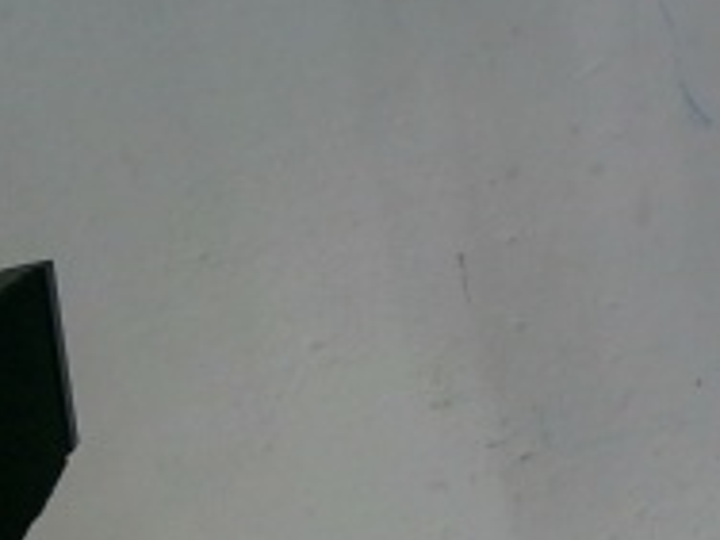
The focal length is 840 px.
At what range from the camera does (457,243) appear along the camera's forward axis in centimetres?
22.5

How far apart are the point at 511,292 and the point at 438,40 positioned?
71 millimetres

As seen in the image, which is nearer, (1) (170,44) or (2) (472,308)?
(1) (170,44)

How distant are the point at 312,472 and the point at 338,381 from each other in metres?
0.032

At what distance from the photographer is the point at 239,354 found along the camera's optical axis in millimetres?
241

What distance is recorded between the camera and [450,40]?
20.7cm

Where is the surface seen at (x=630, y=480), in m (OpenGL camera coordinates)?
(0.080, -0.062, -0.248)

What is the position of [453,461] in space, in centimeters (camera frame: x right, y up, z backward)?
(2.8, -5.7, -24.9)

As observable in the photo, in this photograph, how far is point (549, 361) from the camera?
9.29 inches

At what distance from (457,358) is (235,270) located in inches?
2.65

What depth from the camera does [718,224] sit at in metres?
0.219

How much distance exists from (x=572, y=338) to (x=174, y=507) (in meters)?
0.132

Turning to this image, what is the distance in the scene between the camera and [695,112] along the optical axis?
0.210 metres

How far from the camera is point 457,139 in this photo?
0.707 feet

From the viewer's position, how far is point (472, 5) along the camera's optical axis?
0.204 m

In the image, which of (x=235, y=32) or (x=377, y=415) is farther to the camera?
(x=377, y=415)

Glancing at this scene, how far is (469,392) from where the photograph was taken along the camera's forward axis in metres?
0.241

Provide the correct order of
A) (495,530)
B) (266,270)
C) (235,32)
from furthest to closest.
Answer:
(495,530), (266,270), (235,32)

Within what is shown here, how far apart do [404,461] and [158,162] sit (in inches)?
4.42

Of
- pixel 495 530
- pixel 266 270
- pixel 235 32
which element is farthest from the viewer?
pixel 495 530

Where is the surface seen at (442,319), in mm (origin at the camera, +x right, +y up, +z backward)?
(23, -14, -233)

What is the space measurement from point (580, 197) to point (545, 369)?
0.051 metres

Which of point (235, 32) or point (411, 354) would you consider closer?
point (235, 32)
